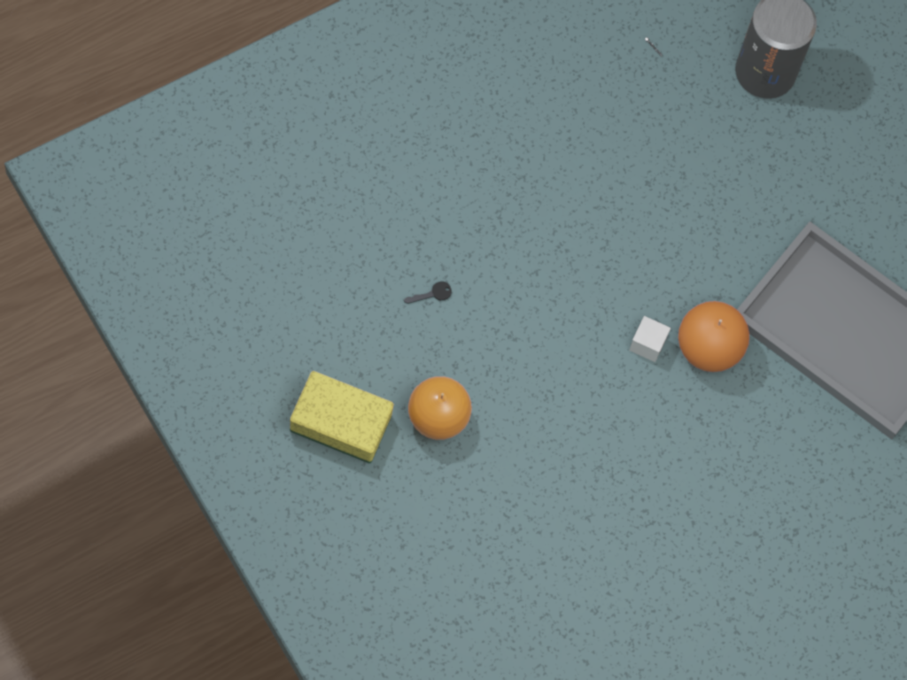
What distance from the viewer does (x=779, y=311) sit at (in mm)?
2960

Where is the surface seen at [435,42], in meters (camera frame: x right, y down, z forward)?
(-0.019, -0.315, 3.049)

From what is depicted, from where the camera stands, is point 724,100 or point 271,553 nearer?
point 271,553

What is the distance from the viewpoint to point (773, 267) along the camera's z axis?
2962 mm

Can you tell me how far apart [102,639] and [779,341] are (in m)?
1.120

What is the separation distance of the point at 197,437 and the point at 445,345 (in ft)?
0.886

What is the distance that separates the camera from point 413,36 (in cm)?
305.0

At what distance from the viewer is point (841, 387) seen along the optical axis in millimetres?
2918

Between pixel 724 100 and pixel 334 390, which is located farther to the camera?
pixel 724 100

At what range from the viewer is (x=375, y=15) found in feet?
10.027

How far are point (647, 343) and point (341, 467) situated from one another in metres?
0.334

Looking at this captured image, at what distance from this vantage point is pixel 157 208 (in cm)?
295.6

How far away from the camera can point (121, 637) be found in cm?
364.6

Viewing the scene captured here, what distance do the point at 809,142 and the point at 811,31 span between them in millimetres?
140

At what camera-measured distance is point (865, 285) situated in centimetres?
297.8

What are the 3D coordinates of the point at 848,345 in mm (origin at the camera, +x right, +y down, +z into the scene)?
(405, 6, 2952)
